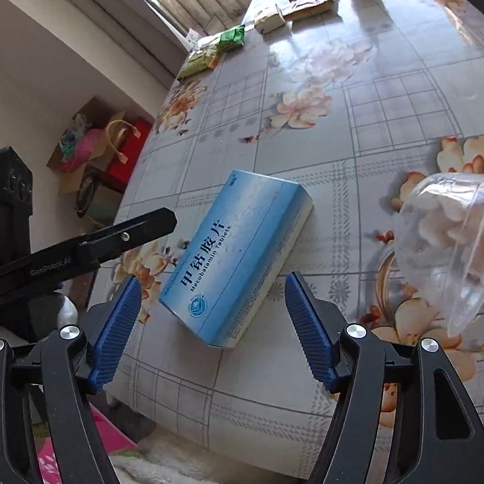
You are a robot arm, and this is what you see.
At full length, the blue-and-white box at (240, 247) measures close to thirteen centimetres.
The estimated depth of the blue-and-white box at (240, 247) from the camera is nineteen centimetres.
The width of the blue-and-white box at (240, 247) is seven centimetres.
